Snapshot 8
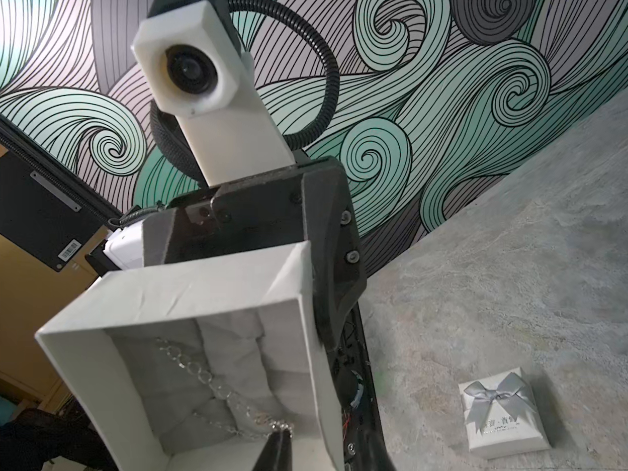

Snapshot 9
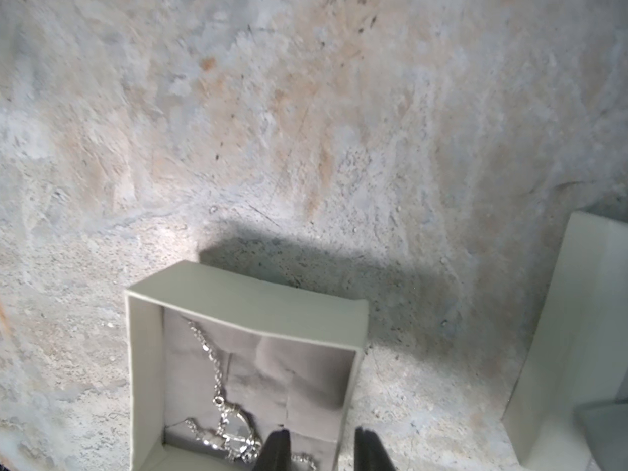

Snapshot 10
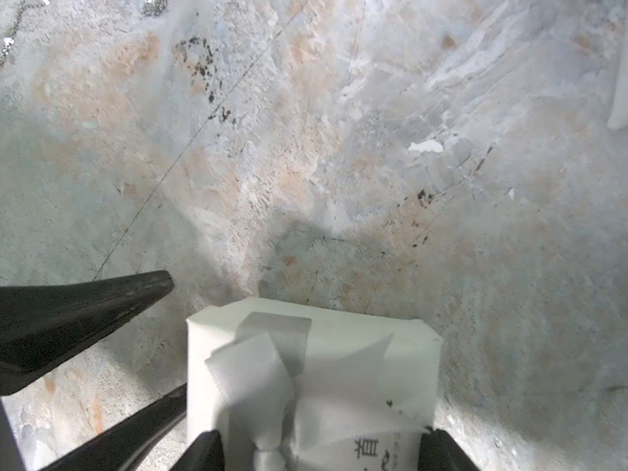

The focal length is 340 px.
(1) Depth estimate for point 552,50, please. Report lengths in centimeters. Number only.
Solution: 11.0
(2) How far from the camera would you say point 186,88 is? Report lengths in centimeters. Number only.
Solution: 15.7
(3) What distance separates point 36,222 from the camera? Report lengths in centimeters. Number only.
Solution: 19.1
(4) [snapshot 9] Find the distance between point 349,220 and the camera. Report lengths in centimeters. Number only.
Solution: 11.6
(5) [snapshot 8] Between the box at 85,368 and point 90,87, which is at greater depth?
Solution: point 90,87
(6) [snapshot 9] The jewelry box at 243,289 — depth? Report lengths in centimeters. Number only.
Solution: 12.1
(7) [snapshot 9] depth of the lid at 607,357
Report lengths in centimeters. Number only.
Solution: 8.7
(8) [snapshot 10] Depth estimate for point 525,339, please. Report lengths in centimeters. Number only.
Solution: 11.2
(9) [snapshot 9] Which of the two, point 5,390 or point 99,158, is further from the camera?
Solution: point 5,390
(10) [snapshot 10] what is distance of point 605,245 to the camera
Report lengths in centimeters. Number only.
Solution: 10.5
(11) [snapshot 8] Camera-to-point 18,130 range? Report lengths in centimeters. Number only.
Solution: 68.6
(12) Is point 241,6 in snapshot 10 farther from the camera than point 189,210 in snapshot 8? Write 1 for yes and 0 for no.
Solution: 0
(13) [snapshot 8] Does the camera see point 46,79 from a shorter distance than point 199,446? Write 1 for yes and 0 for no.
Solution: 0
